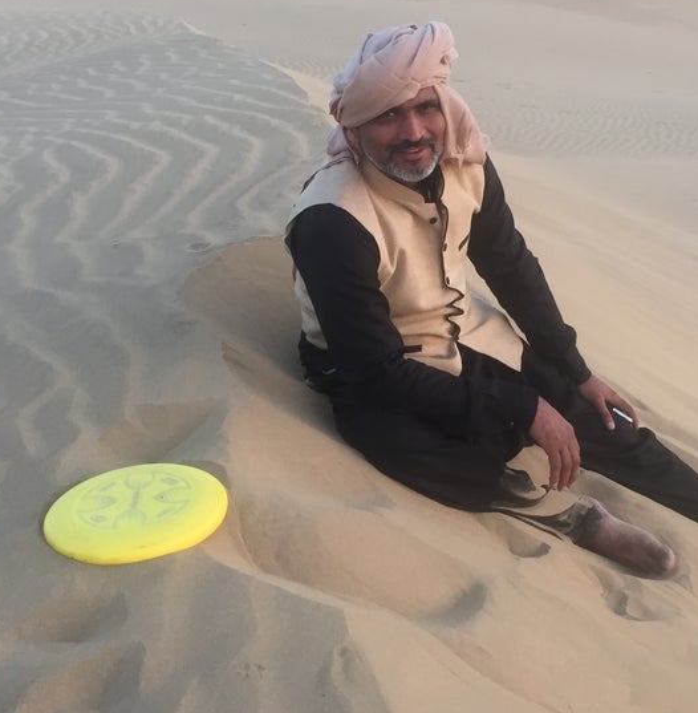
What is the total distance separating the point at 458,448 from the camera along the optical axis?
2.61m

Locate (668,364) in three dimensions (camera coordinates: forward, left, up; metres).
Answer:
(4.18, -1.31, -0.03)

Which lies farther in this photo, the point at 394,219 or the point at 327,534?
the point at 394,219

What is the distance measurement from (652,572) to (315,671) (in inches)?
45.1

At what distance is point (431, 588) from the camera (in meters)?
2.17

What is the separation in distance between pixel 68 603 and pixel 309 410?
997 mm

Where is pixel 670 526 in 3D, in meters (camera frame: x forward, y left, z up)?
(2.78, -0.88, -0.47)

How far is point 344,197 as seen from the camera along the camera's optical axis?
103 inches

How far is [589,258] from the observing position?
523 cm

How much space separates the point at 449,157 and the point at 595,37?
16.1 meters

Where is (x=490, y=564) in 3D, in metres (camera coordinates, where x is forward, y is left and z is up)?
(2.31, -0.32, -0.47)

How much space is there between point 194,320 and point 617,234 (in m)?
3.66

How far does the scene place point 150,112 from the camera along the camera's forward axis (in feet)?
20.6

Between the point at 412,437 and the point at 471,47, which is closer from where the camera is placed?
the point at 412,437

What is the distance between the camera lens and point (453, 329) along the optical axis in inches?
114

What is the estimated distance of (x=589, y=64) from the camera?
51.8 ft

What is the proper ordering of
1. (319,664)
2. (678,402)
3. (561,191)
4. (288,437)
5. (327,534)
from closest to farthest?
(319,664) < (327,534) < (288,437) < (678,402) < (561,191)

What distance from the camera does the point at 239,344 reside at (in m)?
3.09

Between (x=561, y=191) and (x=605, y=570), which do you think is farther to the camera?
(x=561, y=191)

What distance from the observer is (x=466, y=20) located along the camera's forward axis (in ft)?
60.4

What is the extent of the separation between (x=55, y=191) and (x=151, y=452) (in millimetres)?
2615

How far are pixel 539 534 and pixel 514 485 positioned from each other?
175 millimetres

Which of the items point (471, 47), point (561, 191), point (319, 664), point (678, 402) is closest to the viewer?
point (319, 664)
